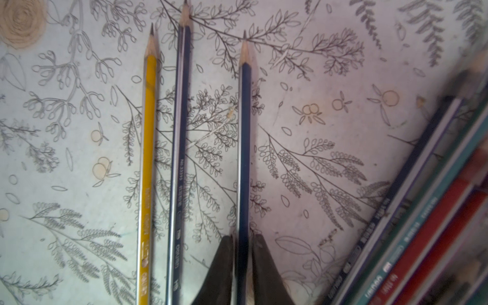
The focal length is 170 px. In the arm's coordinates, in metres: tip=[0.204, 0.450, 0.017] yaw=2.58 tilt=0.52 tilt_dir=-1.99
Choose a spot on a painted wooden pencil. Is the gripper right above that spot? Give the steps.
Painted wooden pencil: pixel (173, 273)
Going straight down, the gripper lands at: (242, 247)
Gap right in the image ≈ -0.039 m
Gap up in the image ≈ -0.015 m
Image right, in the arm's axes = (cos(yaw), sin(yaw)) = (cos(2.58), sin(2.58)) = (-0.846, 0.533)
Image up, in the arm's axes = (-sin(yaw), cos(yaw)) = (-0.533, -0.846)
Move = gap right · image right + gap up · image up = -0.039 · (-0.846, 0.533) + (-0.015) · (-0.533, -0.846) = (0.041, -0.008) m
New position = tip + move = (0.204, 0.450) + (0.041, -0.008) = (0.245, 0.442) m
Distance to move = √(0.041² + (-0.008)²) = 0.042 m
Lined up (within 0.02 m)? 0.042 ≥ 0.02, so no
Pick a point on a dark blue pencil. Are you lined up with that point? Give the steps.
Dark blue pencil: pixel (244, 64)
Going straight down, the gripper lands at: (242, 247)
Gap right in the image ≈ 0.001 m
Gap up in the image ≈ 0.096 m
Image right, in the arm's axes = (cos(yaw), sin(yaw)) = (cos(2.58), sin(2.58)) = (-0.846, 0.533)
Image up, in the arm's axes = (-sin(yaw), cos(yaw)) = (-0.533, -0.846)
Move = gap right · image right + gap up · image up = 0.001 · (-0.846, 0.533) + 0.096 · (-0.533, -0.846) = (-0.052, -0.081) m
New position = tip + move = (0.204, 0.450) + (-0.052, -0.081) = (0.152, 0.369) m
Distance to move = √((-0.052)² + (-0.081)²) = 0.096 m
Lined up (within 0.02 m)? 0.096 ≥ 0.02, so no
